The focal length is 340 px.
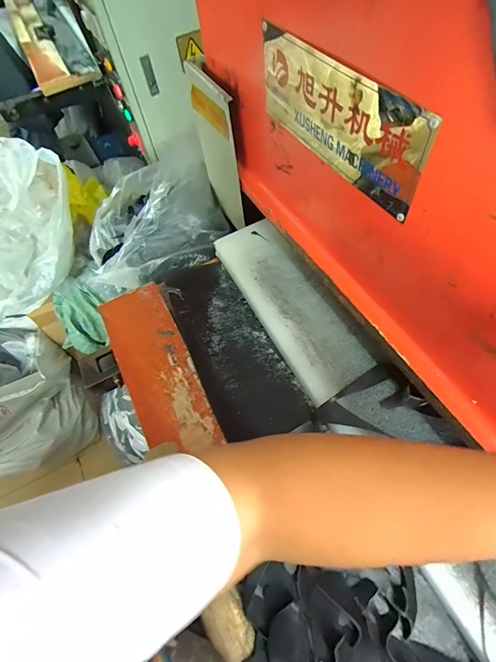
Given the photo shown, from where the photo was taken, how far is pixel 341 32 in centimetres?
30.8

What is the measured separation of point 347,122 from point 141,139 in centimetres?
91.1

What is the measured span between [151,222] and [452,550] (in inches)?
28.94

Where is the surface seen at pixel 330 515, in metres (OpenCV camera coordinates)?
(0.051, 0.114, 0.209)

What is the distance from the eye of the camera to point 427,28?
24.0 cm

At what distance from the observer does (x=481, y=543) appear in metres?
0.190

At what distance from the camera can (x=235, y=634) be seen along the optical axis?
1.117ft

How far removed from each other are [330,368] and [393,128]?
0.306 meters

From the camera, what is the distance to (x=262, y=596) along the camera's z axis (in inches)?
14.64

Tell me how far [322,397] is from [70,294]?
1013 millimetres

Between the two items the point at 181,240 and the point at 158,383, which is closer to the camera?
the point at 158,383

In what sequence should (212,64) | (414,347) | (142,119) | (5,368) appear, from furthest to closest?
(5,368)
(142,119)
(212,64)
(414,347)

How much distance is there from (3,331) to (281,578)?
1.333m

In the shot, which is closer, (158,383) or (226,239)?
(158,383)

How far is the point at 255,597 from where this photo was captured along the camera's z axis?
0.371 m

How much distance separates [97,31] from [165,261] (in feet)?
1.975

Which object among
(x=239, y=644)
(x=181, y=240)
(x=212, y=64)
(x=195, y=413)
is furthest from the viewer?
(x=181, y=240)

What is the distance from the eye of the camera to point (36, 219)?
98.6 cm

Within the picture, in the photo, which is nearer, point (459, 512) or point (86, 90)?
point (459, 512)

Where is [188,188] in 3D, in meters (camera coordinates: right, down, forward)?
(-0.133, -0.318, 0.757)

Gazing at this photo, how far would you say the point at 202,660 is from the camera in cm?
21.6

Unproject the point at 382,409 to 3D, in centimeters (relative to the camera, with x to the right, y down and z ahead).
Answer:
(18.2, 10.6, 46.2)

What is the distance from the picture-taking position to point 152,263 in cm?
69.6
